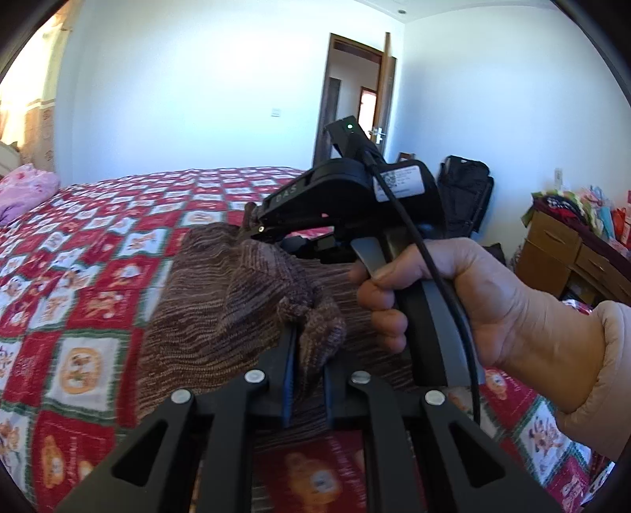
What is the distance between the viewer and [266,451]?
0.105m

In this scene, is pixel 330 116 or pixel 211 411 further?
pixel 330 116

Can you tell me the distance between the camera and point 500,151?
3.715ft

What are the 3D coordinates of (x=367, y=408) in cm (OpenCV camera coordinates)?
(1.8, 4.3, 6.5)

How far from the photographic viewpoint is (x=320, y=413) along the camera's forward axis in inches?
4.64

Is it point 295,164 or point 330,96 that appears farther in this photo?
point 330,96

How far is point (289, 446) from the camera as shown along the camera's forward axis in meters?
0.110

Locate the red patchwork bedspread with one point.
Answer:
[79, 276]

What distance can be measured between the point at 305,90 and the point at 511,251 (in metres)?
2.123

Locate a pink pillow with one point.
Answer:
(24, 190)

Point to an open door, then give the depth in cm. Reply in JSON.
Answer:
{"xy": [355, 99], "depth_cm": 315.2}

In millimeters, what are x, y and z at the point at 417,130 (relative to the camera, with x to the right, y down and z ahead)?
(1044, -1330, 1860)

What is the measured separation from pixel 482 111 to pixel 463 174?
558 mm

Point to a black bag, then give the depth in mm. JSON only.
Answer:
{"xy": [469, 190], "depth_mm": 1425}

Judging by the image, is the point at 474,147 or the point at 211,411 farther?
the point at 474,147

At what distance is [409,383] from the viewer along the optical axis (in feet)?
0.502

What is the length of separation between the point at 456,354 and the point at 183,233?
1.217 ft

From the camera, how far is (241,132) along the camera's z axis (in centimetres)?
173.7

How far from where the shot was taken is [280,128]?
1.851 m

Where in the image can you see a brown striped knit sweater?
(205, 316)

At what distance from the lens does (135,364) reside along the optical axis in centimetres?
13.3

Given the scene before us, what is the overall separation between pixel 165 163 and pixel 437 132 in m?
2.330
